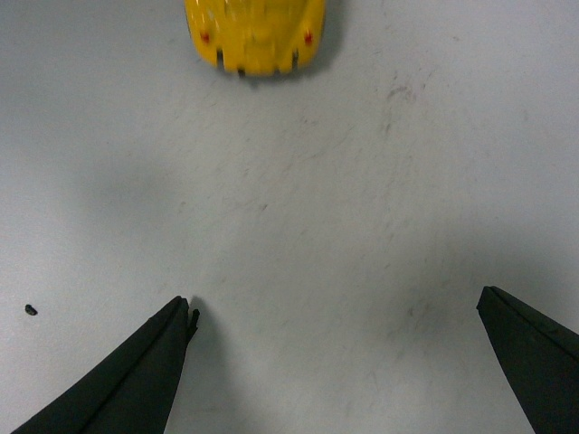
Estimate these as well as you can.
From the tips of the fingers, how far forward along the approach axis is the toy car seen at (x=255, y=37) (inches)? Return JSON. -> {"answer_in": 1.9}
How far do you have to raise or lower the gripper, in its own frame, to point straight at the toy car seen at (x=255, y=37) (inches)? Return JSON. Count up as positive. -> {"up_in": 2.5}
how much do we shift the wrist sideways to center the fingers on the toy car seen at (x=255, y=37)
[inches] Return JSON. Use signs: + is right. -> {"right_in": -0.7}
